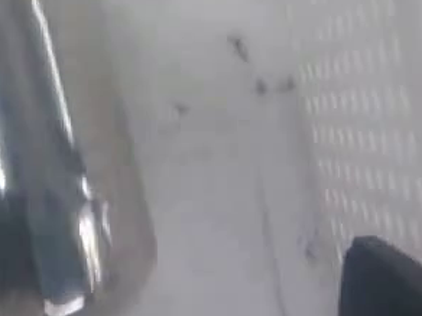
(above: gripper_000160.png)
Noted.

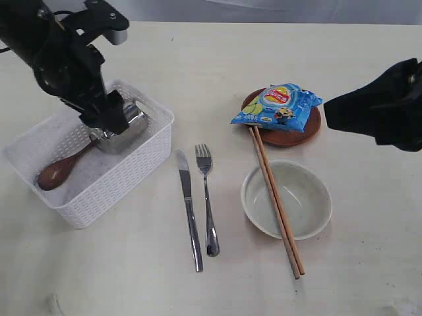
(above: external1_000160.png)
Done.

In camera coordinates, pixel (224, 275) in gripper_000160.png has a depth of 24.2 cm.
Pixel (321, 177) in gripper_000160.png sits 23.9 cm from the camera.
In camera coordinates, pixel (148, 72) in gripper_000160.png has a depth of 23.4 cm.
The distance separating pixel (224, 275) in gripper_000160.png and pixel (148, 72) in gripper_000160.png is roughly 7.2 cm.
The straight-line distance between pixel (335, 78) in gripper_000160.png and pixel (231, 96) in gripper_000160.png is 3.3 cm.
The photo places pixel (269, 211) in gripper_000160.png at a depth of 24.2 cm.
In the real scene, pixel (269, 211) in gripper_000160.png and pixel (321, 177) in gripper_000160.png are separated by 2.0 cm, point to point.
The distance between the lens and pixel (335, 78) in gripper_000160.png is 23.1 cm.
